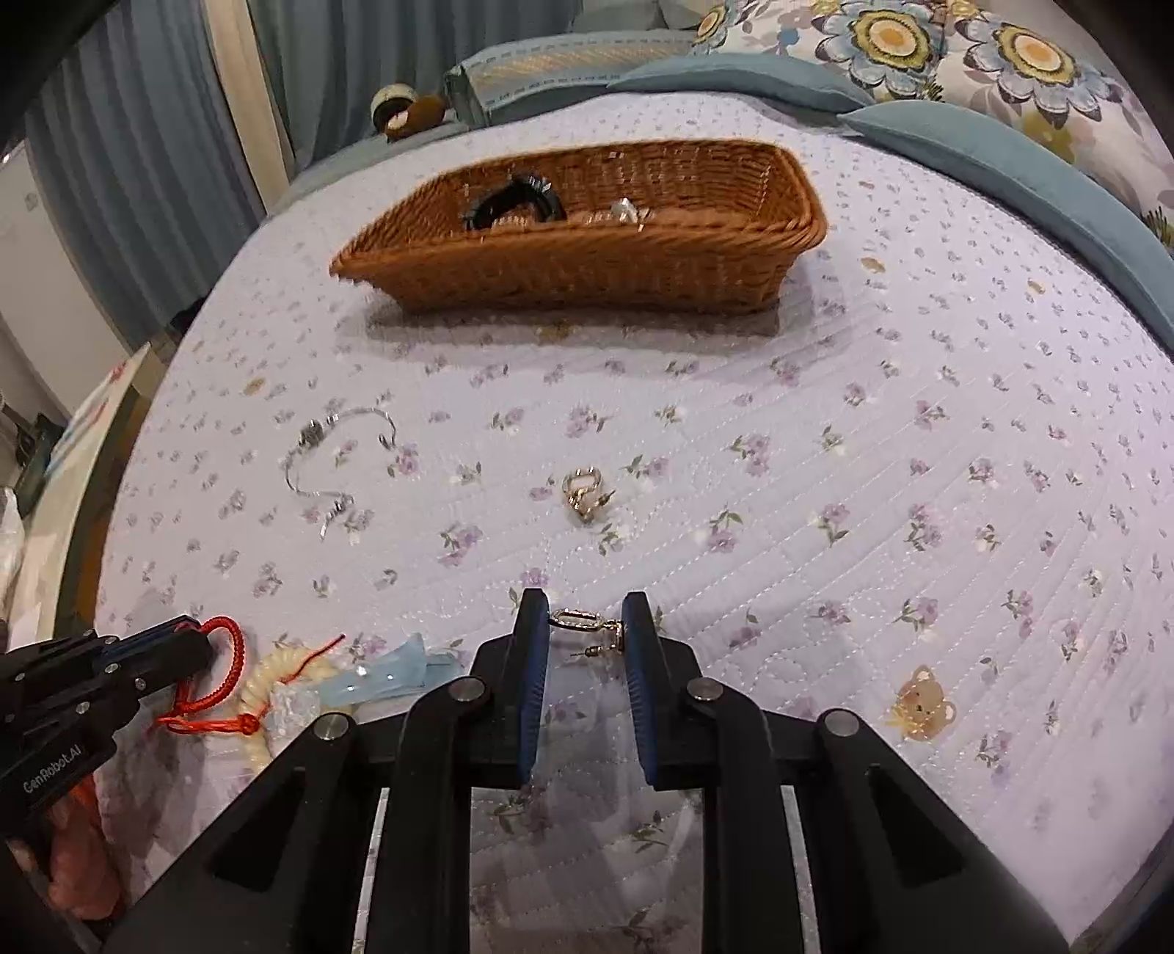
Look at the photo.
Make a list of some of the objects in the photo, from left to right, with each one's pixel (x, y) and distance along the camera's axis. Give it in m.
- silver chain bracelet: [314, 433], 0.205 m
- light blue plastic wrapper: [408, 669], 0.127 m
- black hair claw clip: [534, 191], 0.232 m
- brown wicker basket: [715, 226], 0.161 m

